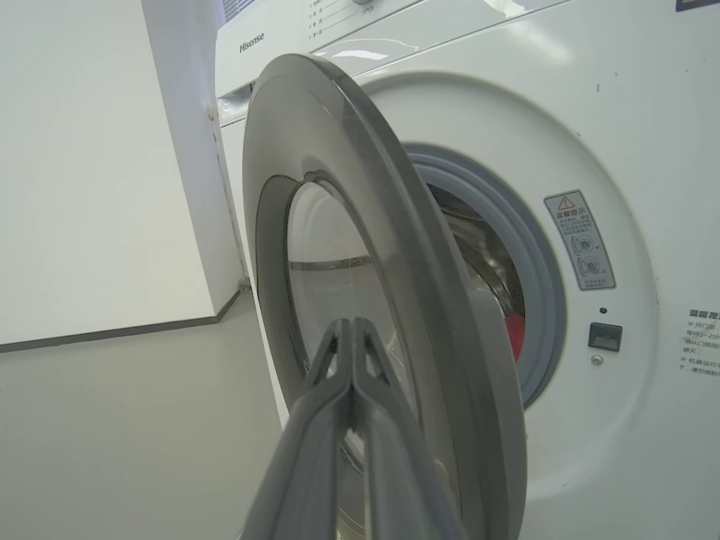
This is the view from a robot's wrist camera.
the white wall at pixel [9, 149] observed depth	135.3 cm
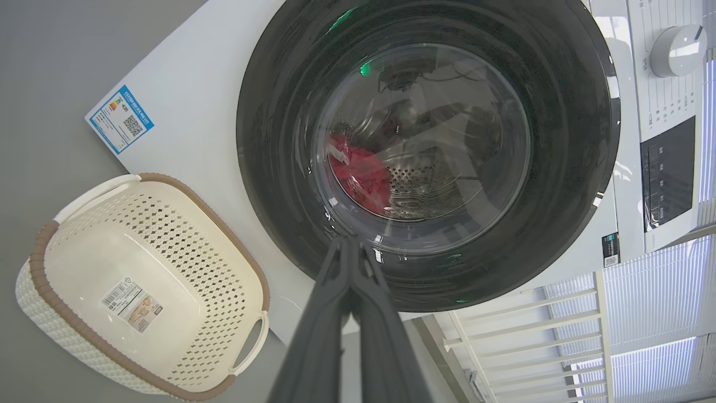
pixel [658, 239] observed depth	37.8 cm
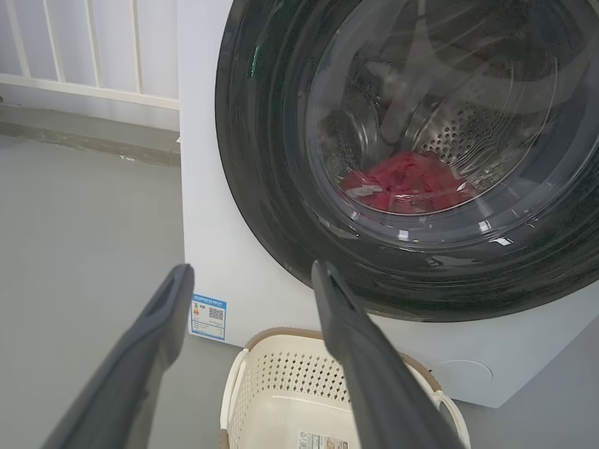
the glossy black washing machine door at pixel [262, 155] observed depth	32.7 cm
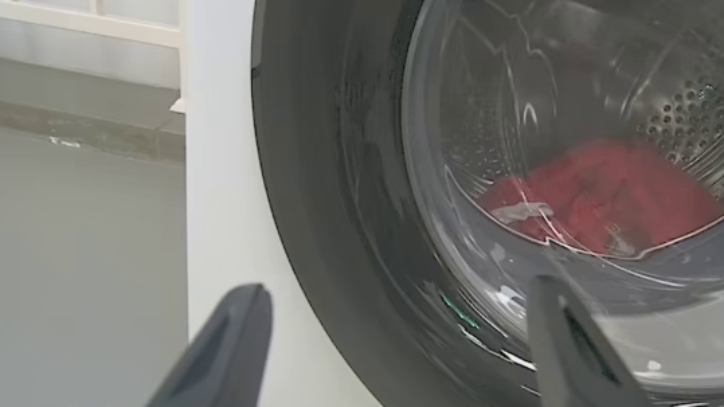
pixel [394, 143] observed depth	41.9 cm
